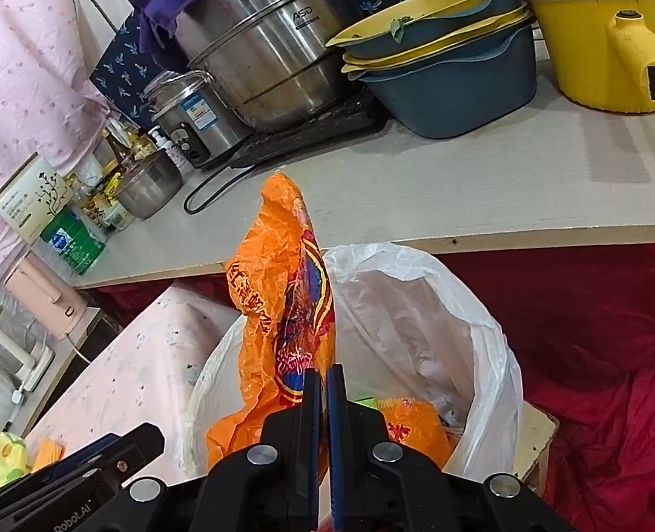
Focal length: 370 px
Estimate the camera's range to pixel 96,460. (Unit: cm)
11.5 cm

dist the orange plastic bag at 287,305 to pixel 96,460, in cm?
10.8 cm

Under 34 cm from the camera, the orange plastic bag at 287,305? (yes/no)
Yes

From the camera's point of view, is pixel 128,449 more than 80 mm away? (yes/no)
Yes

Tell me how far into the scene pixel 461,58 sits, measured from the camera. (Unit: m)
0.292 m

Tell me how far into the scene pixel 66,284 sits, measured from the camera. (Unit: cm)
86.5 cm

